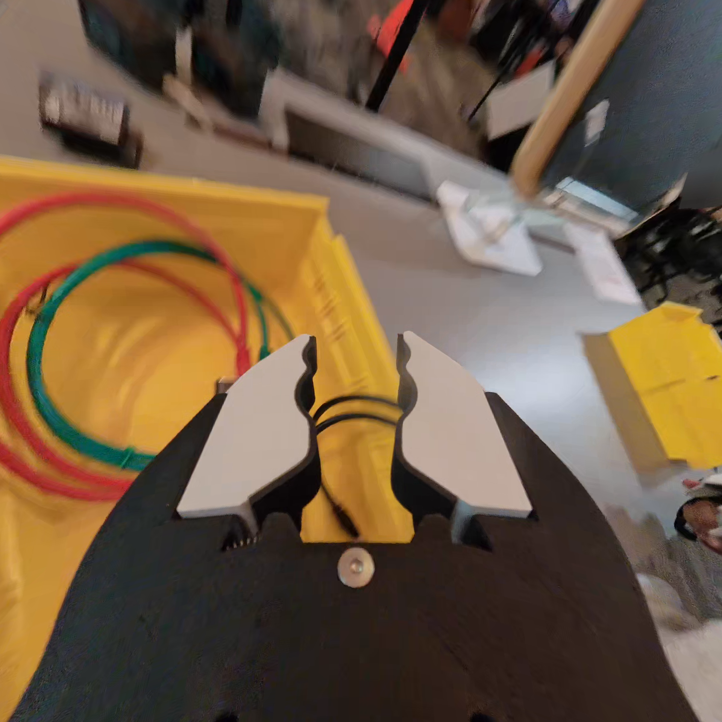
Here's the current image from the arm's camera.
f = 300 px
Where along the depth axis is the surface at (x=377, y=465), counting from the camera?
about 0.229 meters
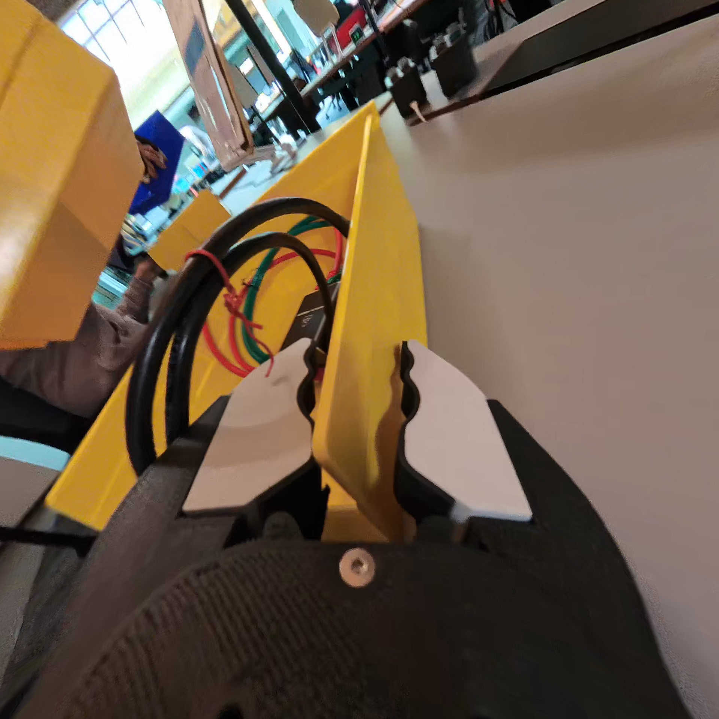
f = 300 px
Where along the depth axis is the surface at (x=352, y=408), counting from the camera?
about 0.099 meters
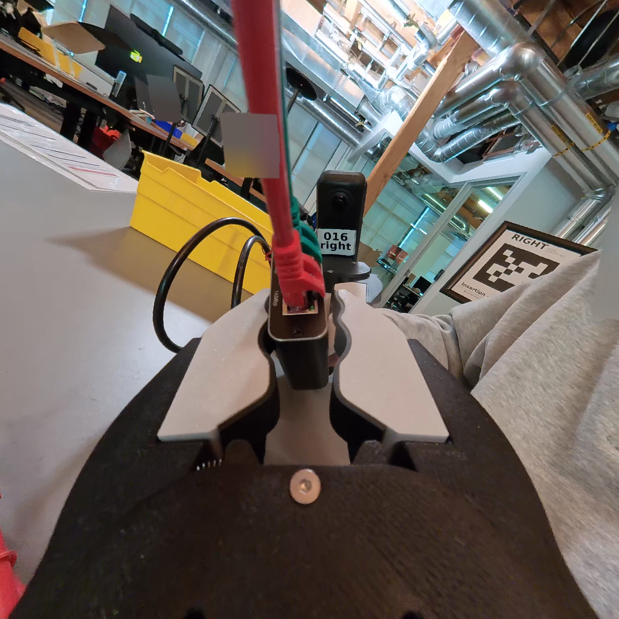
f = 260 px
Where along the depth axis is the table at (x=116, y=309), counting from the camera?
about 0.220 meters
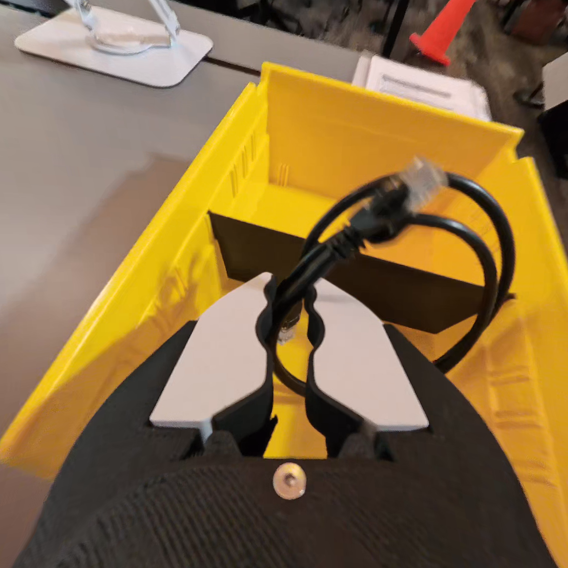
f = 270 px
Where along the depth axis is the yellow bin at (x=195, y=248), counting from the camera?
about 0.169 meters
